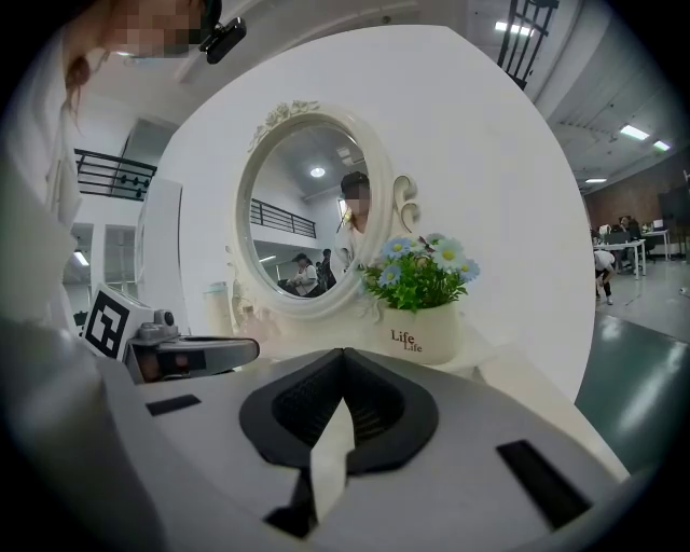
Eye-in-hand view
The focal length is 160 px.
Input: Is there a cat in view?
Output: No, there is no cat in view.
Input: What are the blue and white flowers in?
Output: A pot with "Life" written on it
Input: the depth at the white pot near (423,333)? I need it in inches. Number only.
Output: 7.7
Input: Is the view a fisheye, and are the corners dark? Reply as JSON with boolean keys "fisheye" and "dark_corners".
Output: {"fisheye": true, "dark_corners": true}
